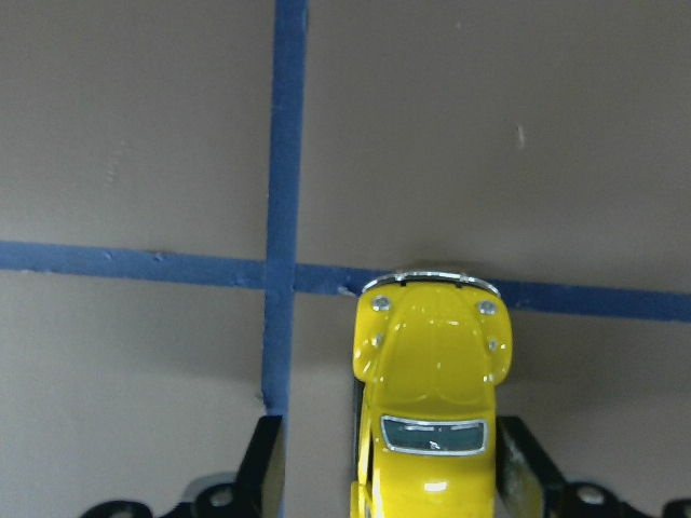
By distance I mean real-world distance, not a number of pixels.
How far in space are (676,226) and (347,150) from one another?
0.109 meters

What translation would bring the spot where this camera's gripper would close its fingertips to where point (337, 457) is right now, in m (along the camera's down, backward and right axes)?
(0.013, -0.020, -0.016)

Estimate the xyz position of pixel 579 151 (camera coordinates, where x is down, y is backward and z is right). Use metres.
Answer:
(-0.034, -0.157, 0.072)

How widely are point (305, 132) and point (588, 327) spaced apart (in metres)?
0.114

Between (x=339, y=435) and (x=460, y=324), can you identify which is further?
(x=339, y=435)

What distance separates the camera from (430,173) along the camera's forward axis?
0.524ft

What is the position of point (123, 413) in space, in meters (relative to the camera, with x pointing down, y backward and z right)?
(0.056, -0.179, -0.082)

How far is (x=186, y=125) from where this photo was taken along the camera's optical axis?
159mm

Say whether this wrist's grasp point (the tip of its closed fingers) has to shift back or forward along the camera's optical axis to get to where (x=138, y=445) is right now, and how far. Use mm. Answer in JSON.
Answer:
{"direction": "forward", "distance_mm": 21}

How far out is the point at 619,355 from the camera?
17.0 cm

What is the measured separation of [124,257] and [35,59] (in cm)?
6.7

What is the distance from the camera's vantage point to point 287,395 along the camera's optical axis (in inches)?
6.93

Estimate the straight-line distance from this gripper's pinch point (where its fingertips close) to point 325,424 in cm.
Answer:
2.7

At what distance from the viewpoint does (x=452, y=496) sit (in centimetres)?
13.6

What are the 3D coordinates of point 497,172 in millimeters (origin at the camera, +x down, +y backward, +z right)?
(-27, -159, 47)

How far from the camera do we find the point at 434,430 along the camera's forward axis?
139 mm

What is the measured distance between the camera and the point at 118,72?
15.7cm

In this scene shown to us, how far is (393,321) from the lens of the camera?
148 millimetres

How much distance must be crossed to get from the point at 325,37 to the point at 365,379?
0.105 metres

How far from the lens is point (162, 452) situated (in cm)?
18.2

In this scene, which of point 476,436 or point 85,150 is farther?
point 85,150

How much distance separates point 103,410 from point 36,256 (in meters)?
0.059

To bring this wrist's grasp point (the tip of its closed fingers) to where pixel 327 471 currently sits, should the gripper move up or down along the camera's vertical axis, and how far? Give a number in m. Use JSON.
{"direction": "down", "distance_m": 0.019}

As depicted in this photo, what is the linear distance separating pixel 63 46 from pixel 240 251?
0.084m
